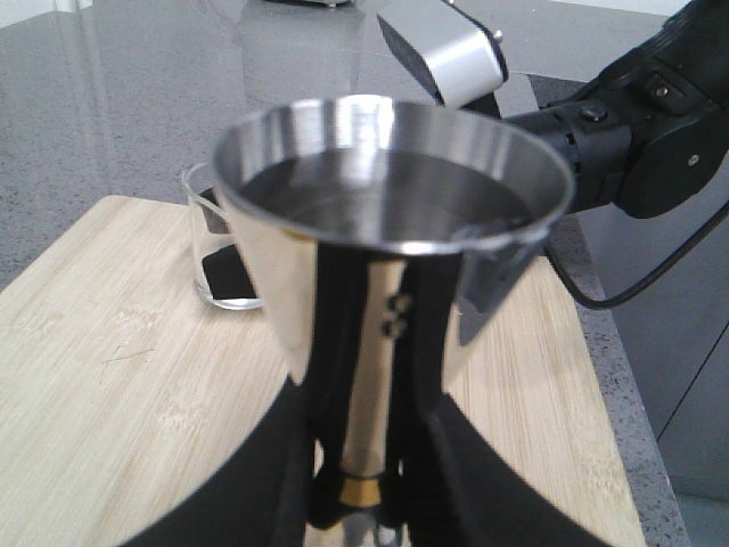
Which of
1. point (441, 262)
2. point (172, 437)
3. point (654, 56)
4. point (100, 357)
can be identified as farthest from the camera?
point (654, 56)

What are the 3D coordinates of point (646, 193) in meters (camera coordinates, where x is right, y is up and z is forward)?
(0.140, 0.029, 0.282)

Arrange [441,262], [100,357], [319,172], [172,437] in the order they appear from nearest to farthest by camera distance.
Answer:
1. [441,262]
2. [319,172]
3. [172,437]
4. [100,357]

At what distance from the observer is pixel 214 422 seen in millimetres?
217

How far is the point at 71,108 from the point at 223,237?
1.096 feet

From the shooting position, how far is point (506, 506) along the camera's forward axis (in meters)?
0.066

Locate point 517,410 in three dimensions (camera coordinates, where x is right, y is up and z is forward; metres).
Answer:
(0.064, -0.067, 0.236)

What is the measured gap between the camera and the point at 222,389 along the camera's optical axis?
23.0 cm

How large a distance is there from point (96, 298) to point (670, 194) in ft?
0.943

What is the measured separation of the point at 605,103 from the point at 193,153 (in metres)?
0.304

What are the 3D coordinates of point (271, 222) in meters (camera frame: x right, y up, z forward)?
(-0.011, 0.003, 0.063)

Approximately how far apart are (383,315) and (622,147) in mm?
243

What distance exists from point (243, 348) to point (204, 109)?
0.334 meters

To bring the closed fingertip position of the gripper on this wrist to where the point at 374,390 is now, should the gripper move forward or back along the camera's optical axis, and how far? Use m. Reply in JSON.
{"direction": "back", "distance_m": 0.042}

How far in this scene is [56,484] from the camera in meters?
0.191

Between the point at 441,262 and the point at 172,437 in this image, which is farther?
the point at 172,437

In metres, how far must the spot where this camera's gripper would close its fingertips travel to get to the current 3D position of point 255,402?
0.122

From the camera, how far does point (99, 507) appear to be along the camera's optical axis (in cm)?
18.6

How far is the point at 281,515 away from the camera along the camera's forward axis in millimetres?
63

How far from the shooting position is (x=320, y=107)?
3.68 inches

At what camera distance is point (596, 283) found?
0.352 metres

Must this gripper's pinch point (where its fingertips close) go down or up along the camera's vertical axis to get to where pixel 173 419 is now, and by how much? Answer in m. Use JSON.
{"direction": "down", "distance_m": 0.032}

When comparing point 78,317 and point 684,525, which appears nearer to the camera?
point 684,525

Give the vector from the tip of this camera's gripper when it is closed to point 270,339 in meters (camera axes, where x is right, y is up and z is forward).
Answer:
(-0.043, -0.007, 0.140)

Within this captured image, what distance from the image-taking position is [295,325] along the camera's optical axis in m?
0.072

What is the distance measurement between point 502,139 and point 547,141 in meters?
0.182

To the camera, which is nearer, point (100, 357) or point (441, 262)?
point (441, 262)
